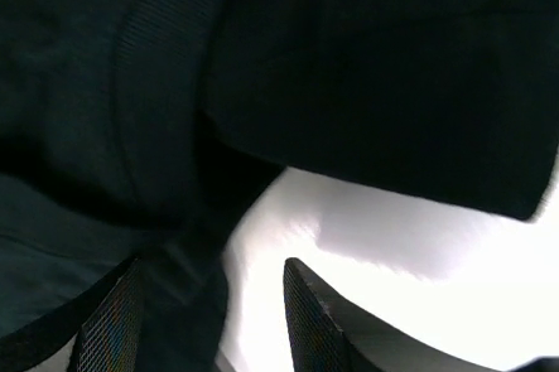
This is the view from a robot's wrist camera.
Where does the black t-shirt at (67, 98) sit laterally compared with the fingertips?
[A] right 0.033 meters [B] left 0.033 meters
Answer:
[B]
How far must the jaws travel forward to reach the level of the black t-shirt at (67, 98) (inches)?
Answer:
0.5 inches
